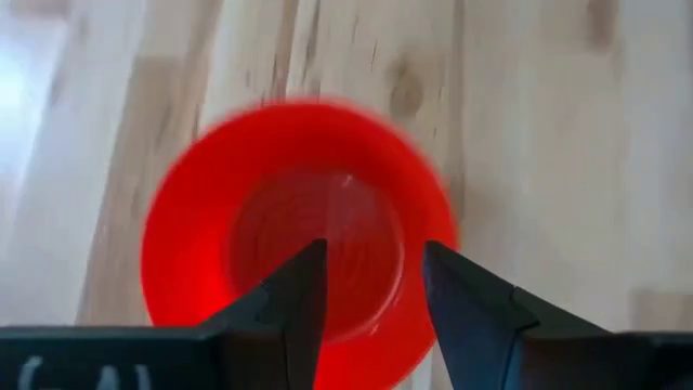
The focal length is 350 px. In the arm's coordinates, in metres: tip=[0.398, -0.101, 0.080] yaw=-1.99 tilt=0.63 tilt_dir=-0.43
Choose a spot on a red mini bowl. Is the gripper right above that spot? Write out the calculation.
Red mini bowl: pixel (301, 172)
Where the gripper would land: (370, 274)
Error right in the image: about -0.034 m
Error up in the image: about 0.049 m
Image right, in the arm's axes = (cos(yaw), sin(yaw)) = (cos(-1.99), sin(-1.99)) = (-0.407, -0.913)
Image up, in the arm's axes = (-sin(yaw), cos(yaw)) = (0.913, -0.407)
Move = error right * image right + error up * image up = -0.034 * (-0.407, -0.913) + 0.049 * (0.913, -0.407) = (0.059, 0.011) m
Target = tip + move = (0.398, -0.101) + (0.059, 0.011) = (0.457, -0.090) m
Distance to move = sqrt(0.059^2 + 0.011^2) = 0.060 m
Lined up (within 0.02 m)? 0.060 >= 0.02, so no
